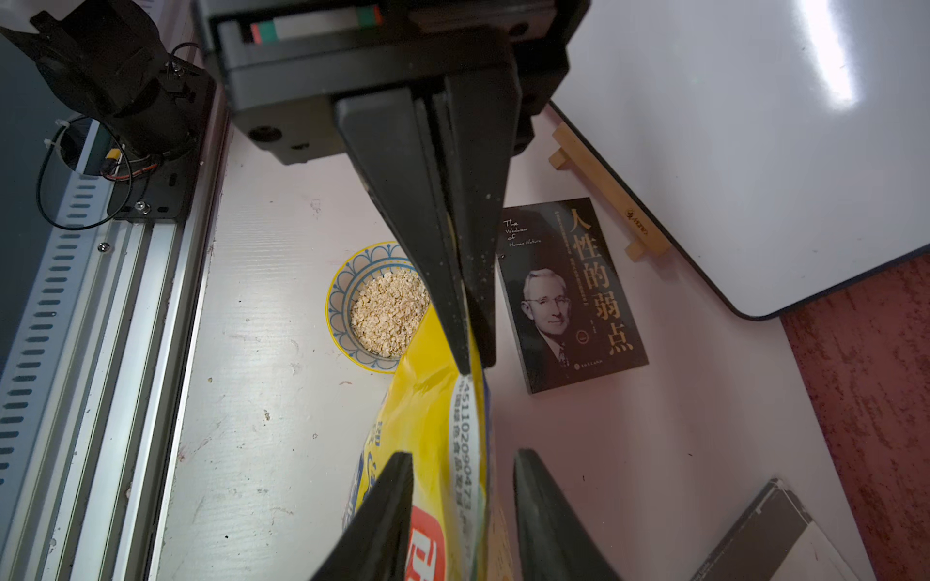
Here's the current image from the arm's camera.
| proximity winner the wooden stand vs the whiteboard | The whiteboard. |
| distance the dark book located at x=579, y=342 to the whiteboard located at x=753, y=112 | 26.4 cm. |
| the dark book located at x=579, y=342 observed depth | 37.0 cm. |
